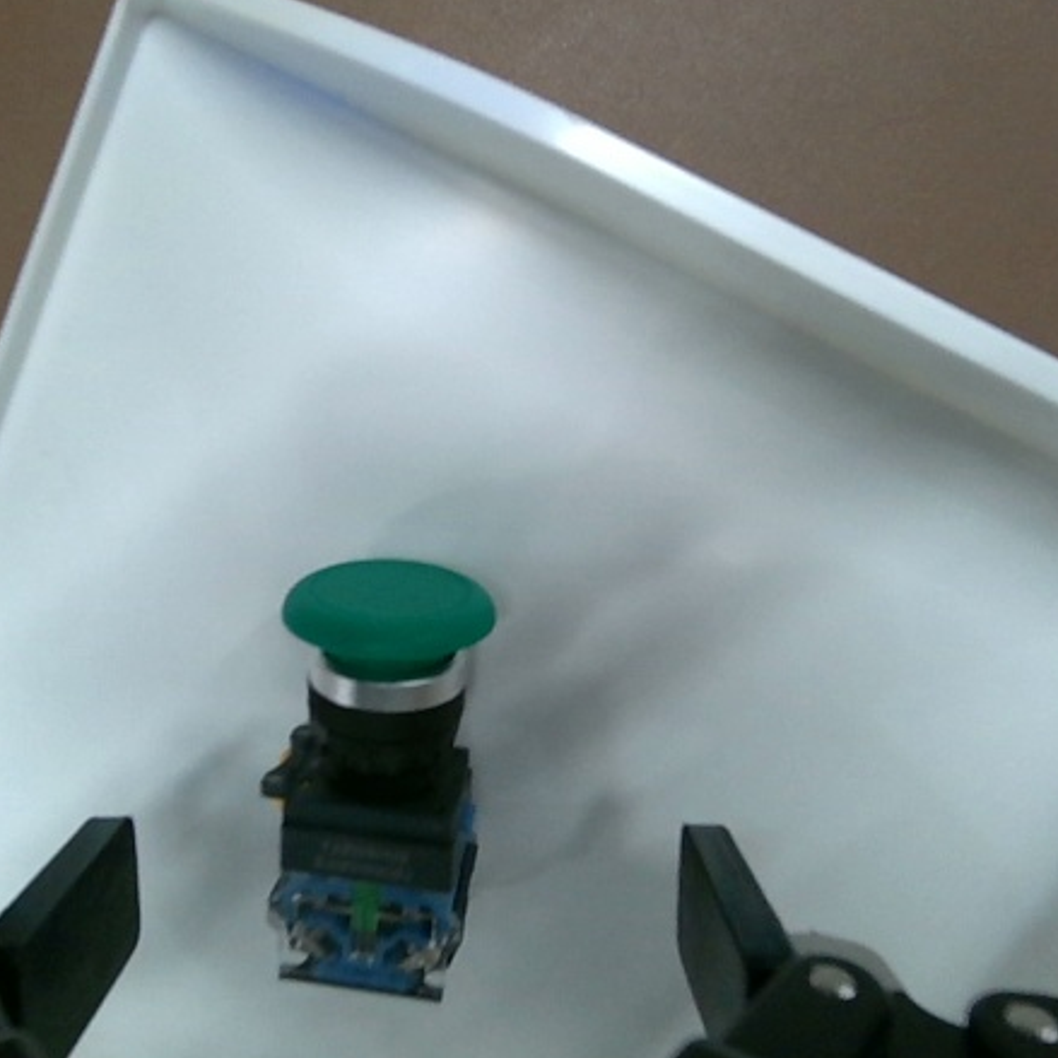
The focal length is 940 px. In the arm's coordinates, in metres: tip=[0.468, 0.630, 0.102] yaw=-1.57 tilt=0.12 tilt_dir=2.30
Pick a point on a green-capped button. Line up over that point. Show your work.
Green-capped button: pixel (389, 760)
Where the gripper would land: (421, 832)
Gap right in the picture ≈ -0.006 m
Gap up in the picture ≈ 0.013 m
Picture right, in the arm's axes = (cos(yaw), sin(yaw)) = (cos(-1.57), sin(-1.57)) = (0.001, -1.000)
Picture up, in the arm's axes = (-sin(yaw), cos(yaw)) = (1.000, 0.001)
Move = gap right × picture right + gap up × picture up = -0.006 × (0.001, -1.000) + 0.013 × (1.000, 0.001) = (0.013, 0.006) m
Goal = tip + move = (0.468, 0.630) + (0.013, 0.006) = (0.481, 0.636) m
Distance to move = √(0.013² + 0.006²) = 0.014 m
Already lined up (within 0.02 m)? 0.014 < 0.02, so yes
